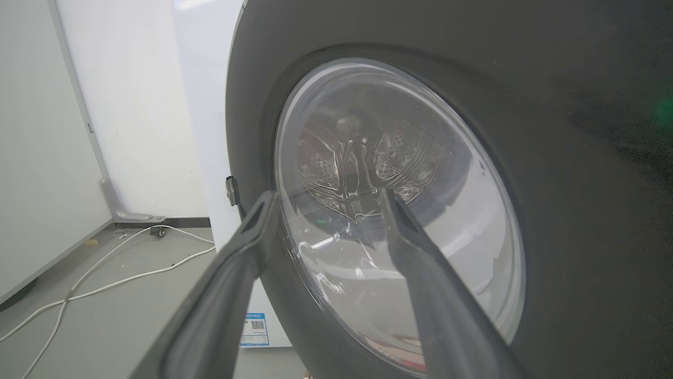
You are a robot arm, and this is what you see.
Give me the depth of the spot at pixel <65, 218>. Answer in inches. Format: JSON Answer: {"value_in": 34.1}
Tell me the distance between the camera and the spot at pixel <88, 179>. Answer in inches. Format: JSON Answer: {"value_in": 37.8}
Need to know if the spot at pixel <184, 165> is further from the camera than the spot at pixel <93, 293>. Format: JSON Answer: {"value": true}
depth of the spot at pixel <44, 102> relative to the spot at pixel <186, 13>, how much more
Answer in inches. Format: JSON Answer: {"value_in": 17.5}
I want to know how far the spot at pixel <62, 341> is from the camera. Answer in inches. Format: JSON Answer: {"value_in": 25.1}
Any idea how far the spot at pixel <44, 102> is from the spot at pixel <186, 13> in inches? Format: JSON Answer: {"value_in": 33.7}
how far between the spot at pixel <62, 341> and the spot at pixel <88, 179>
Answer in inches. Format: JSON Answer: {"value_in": 22.9}
